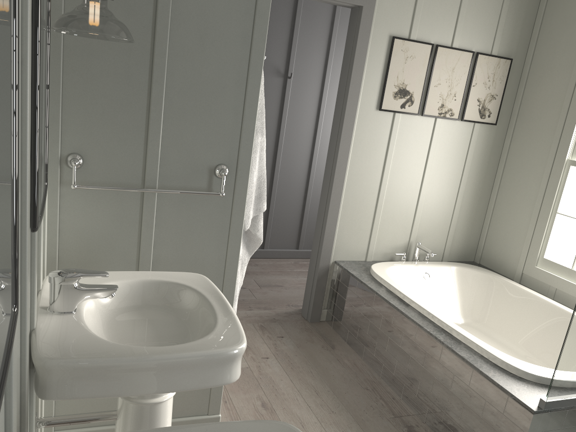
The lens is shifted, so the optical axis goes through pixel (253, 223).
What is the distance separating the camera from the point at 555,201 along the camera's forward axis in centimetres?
329

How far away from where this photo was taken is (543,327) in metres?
3.08

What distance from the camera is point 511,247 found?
361 cm

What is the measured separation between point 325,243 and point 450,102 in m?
1.29

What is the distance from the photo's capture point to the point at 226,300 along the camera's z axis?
5.14ft

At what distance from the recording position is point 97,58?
1703mm

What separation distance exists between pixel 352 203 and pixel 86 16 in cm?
239

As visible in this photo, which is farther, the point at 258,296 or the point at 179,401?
the point at 258,296

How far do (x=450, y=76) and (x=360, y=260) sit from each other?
4.56ft

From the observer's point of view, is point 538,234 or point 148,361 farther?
point 538,234

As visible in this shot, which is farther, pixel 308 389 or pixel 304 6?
pixel 304 6

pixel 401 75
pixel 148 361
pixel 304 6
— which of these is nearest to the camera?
pixel 148 361

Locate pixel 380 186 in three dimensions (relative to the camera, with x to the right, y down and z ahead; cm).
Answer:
(88, -26, 343)

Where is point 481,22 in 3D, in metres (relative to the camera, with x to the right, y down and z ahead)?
(1.53, -1.34, 3.32)

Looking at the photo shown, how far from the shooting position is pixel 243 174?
78.3 inches

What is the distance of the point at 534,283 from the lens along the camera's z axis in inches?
135

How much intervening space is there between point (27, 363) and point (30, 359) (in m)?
0.27

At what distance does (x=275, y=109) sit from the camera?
4404 mm

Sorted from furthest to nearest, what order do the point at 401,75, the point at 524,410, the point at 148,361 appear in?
the point at 401,75 > the point at 524,410 > the point at 148,361

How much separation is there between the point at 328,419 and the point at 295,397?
22cm

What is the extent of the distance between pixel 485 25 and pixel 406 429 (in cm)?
263

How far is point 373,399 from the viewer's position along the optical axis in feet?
8.95

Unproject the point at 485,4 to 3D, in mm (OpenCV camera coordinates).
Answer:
(1542, -1454, 3293)
